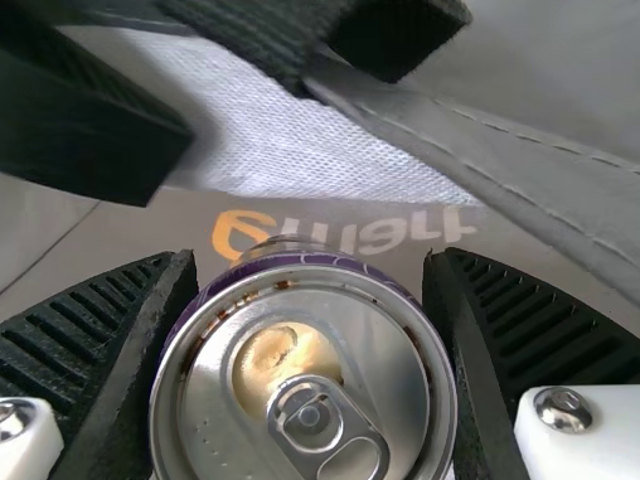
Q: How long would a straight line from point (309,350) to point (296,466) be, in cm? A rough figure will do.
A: 2 centimeters
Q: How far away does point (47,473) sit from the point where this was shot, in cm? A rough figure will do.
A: 6 centimeters
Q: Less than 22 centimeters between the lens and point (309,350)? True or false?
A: true
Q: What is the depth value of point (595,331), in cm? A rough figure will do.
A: 8 centimeters
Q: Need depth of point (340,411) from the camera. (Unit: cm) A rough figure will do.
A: 8 centimeters
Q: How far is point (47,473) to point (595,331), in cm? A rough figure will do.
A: 8 centimeters
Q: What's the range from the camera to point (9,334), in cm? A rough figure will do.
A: 8 centimeters
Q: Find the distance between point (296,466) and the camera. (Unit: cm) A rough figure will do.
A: 8 centimeters
